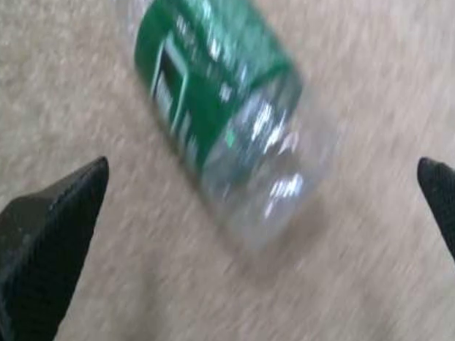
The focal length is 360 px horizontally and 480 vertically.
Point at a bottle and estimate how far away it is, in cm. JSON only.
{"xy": [240, 118], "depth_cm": 14.4}
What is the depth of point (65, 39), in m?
0.204
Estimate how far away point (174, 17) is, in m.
0.153
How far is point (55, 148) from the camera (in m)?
0.186
